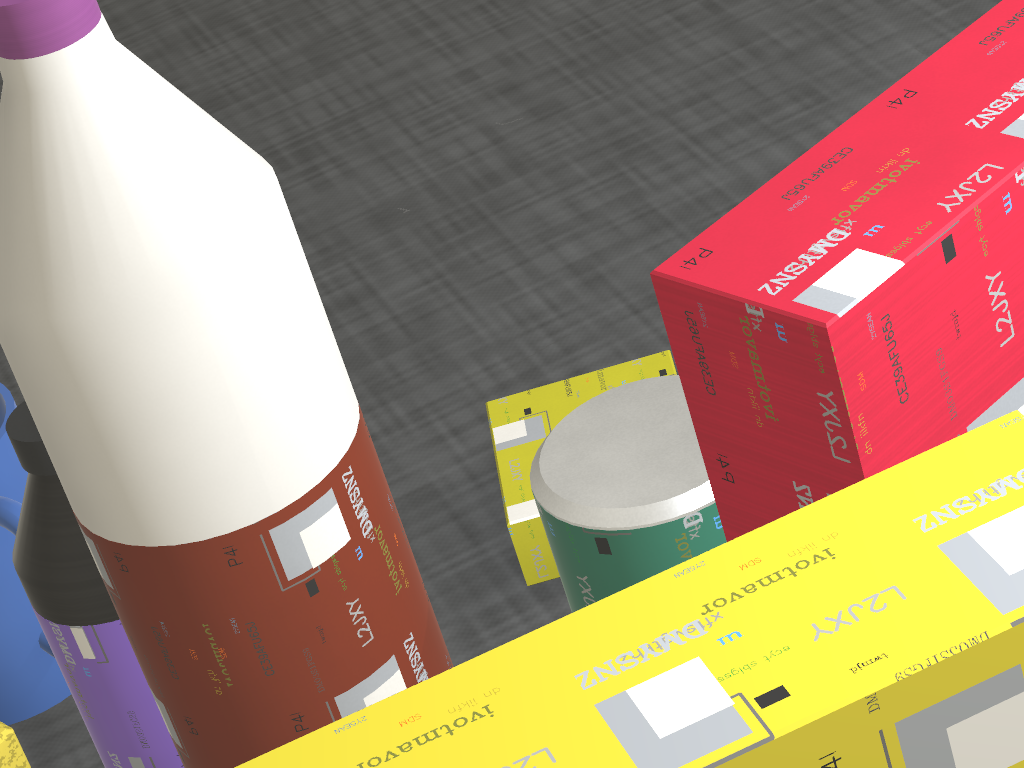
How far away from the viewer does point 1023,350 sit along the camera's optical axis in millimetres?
769

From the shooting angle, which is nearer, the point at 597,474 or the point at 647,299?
the point at 597,474

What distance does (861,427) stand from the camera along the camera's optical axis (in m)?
0.73

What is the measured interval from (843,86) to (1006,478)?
740 mm

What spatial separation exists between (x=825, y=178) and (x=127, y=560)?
0.23m

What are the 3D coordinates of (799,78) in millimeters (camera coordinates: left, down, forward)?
(-124, -132, 1277)

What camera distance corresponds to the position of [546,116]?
4.301 feet

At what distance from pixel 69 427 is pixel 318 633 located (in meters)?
0.10

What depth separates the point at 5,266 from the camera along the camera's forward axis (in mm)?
793

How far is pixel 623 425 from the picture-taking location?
895 mm

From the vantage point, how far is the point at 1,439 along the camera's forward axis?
1005 millimetres

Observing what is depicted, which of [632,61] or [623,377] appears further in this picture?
[632,61]

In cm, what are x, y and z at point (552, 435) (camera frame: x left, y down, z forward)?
(-1.2, 1.6, 90.0)

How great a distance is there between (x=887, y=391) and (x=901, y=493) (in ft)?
0.64

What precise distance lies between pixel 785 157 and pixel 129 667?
1.376 feet

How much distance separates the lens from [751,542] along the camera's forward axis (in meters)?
0.54

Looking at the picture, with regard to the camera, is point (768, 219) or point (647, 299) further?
point (647, 299)

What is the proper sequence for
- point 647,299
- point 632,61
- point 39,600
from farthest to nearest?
1. point 632,61
2. point 647,299
3. point 39,600

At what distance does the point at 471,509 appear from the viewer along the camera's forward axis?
3.530 feet

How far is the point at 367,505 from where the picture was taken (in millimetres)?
850

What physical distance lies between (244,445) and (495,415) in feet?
0.88

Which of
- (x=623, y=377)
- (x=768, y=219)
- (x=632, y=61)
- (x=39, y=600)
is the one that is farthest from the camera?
(x=632, y=61)

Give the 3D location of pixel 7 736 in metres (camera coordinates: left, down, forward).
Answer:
(0.166, 0.116, 0.975)
